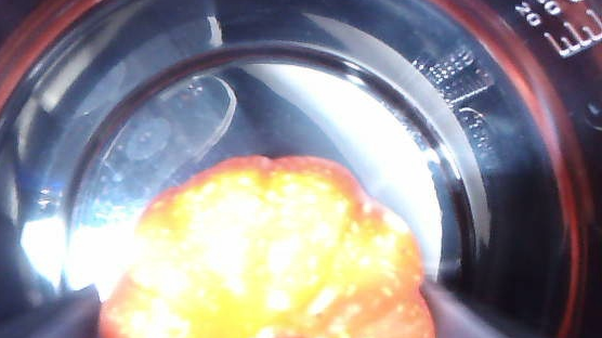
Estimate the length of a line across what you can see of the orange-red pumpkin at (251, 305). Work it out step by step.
Real size ≈ 6.6 cm
Endpoints: (102, 305), (427, 305)
Size in pixels = 427 − 102 = 325 px
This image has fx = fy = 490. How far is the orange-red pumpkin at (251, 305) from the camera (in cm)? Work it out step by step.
Distance from the camera = focal length × real size / size in pixels = 490 × 6.6 / 325 = 10.0 cm
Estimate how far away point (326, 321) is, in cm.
9.7
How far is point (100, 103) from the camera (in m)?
0.159
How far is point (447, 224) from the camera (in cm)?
17.8
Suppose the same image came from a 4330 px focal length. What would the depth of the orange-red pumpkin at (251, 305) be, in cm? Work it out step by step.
Distance from the camera = focal length × real size / size in pixels = 4330 × 6.6 / 325 = 87.9 cm
